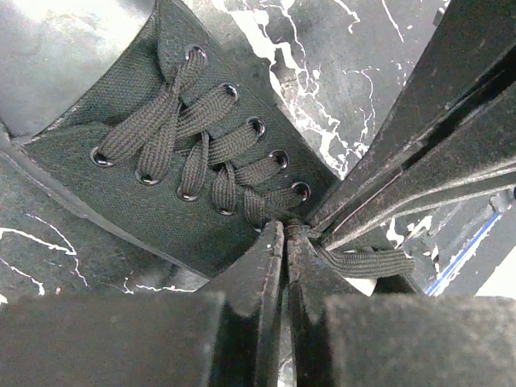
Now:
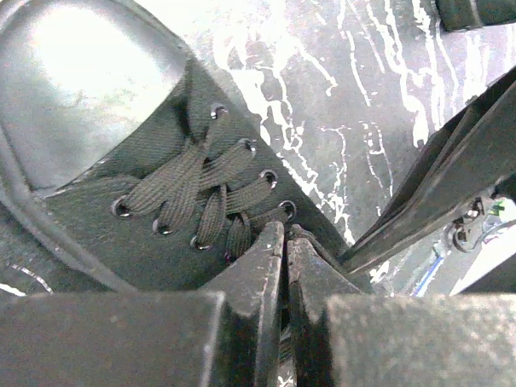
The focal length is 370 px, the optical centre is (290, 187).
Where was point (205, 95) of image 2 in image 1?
[177, 37]
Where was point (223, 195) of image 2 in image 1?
[206, 144]
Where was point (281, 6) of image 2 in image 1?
out of view
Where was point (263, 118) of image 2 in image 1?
[271, 62]
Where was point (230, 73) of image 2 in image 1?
[231, 15]
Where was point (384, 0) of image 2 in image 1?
out of view
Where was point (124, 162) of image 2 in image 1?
[98, 109]
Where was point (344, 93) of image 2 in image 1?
[369, 29]
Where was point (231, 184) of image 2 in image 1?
[213, 132]
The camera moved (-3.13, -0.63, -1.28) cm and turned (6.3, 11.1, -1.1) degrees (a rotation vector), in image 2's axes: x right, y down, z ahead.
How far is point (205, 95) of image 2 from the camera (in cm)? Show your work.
Same point in image 1: (177, 37)
Lens distortion: small
With the camera's turn undone = (177, 37) rotated by (-6.3, -11.1, 1.1) degrees = (102, 70)
Disparity in x = 102 - 205 = -103 px
Pixels from centre = 102 - 290 = -188 px
Depth = (focal length × move right - pixels from centre × move ahead) / disparity = (370 × (-3.13) - (-188) × (-1.28)) / (-103) = (-1158.1 - 240.64) / (-103) = -1398.74 / (-103) = 13.6 cm
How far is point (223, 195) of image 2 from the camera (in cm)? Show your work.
Same point in image 1: (206, 144)
Lens distortion: small
With the camera's turn undone = (206, 144) rotated by (-6.3, -11.1, 1.1) degrees = (128, 181)
Disparity in x = 128 - 223 = -95 px
Pixels from centre = 128 - 290 = -162 px
Depth = (focal length × move right - pixels from centre × move ahead) / disparity = (370 × (-3.13) - (-162) × (-1.28)) / (-95) = (-1158.1 - 207.36) / (-95) = -1365.46 / (-95) = 14.4 cm
